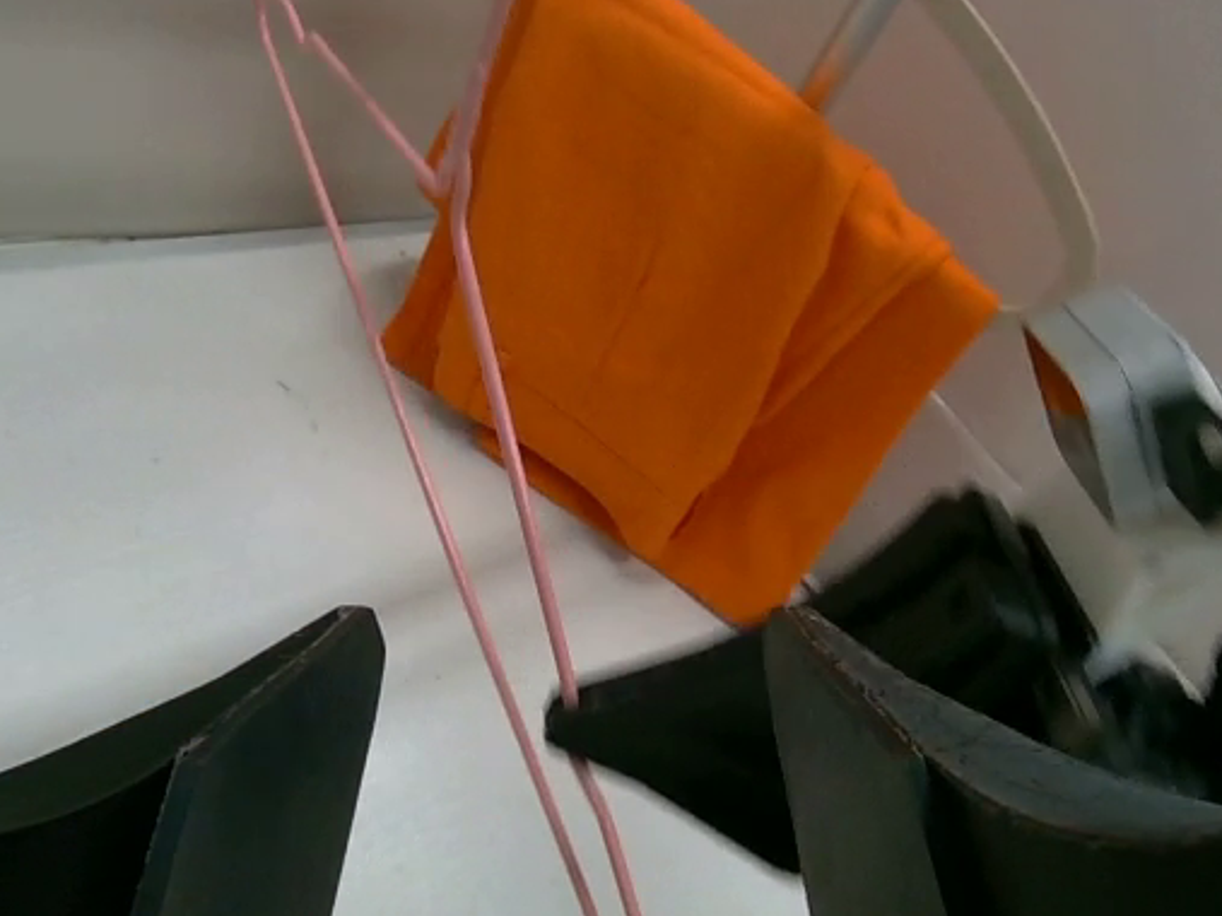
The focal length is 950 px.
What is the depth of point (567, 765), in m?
0.505
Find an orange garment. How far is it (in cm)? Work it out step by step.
Position in the image: (724, 307)
Endpoints: (475, 146), (890, 445)
Span in pixels = √((890 − 475)² + (445 − 146)²) = 511 px
Real span ≈ 28.9 cm
Distance = focal length × real span ÷ span in pixels = 950 × 28.9 ÷ 511 = 53.7 cm
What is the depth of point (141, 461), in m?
0.493
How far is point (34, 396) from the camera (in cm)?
48.8
